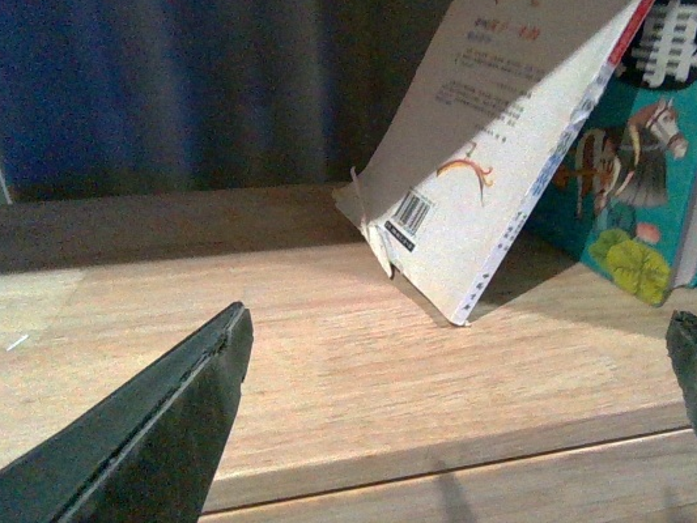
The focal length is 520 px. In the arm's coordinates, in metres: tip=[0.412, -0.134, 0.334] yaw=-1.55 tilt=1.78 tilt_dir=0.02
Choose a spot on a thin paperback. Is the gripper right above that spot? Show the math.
Thin paperback: pixel (517, 131)
Where the gripper would land: below the picture
Gap right in the picture ≈ 0.045 m
Gap up in the picture ≈ 0.169 m
Picture right, in the arm's axes = (cos(yaw), sin(yaw)) = (cos(-1.55), sin(-1.55)) = (0.021, -1.000)
Picture up, in the arm's axes = (-sin(yaw), cos(yaw)) = (1.000, 0.021)
Move = gap right * picture right + gap up * picture up = 0.045 * (0.021, -1.000) + 0.169 * (1.000, 0.021) = (0.170, -0.041) m
New position = tip + move = (0.412, -0.134) + (0.170, -0.041) = (0.582, -0.175) m
Length of the move = sqrt(0.170^2 + (-0.041)^2) = 0.175 m
Lined up (within 0.02 m)? 0.175 >= 0.02, so no
